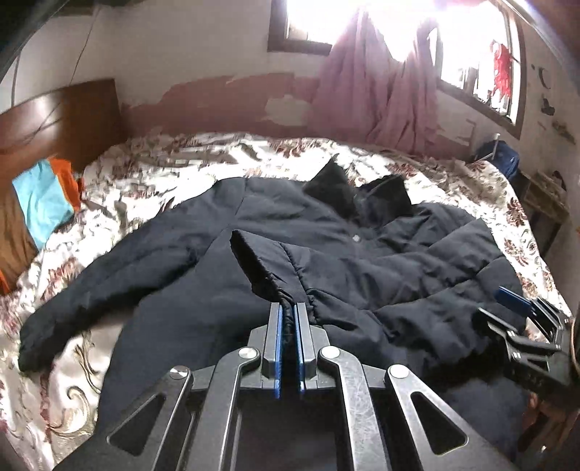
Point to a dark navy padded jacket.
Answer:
(326, 253)

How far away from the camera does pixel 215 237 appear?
0.257 meters

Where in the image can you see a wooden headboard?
[65,119]

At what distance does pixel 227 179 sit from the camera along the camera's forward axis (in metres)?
0.359

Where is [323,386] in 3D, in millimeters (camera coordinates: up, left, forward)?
(-46, -13, 65)

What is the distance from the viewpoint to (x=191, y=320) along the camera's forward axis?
16.9 cm

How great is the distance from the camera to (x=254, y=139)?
0.778 m

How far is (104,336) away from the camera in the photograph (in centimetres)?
15.5

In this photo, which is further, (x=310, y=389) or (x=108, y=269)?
(x=108, y=269)

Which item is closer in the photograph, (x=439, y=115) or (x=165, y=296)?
(x=165, y=296)

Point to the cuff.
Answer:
(268, 267)

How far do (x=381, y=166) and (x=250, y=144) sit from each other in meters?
0.493

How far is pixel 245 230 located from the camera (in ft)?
0.917

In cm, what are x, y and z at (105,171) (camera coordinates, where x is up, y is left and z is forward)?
(34.3, 77.2, 67.4)

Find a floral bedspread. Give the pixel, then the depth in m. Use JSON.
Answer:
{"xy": [145, 180], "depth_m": 0.640}

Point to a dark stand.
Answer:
(544, 202)

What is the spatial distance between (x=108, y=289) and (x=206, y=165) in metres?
0.617

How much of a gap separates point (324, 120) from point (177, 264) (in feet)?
3.275

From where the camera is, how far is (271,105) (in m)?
0.906

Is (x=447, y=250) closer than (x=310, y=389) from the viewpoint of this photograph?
No

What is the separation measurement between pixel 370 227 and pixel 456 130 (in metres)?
1.145

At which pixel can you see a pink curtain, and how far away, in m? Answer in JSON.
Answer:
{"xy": [392, 90], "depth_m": 0.764}

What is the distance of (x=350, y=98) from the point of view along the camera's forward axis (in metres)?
0.821
